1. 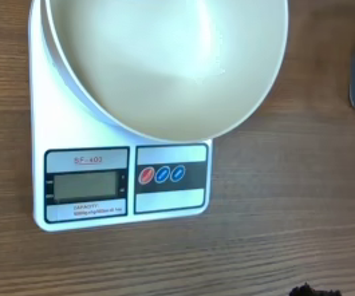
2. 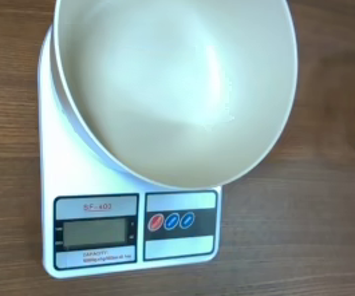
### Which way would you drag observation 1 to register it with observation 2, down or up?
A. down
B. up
A

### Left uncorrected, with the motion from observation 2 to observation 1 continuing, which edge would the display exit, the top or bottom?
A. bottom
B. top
B

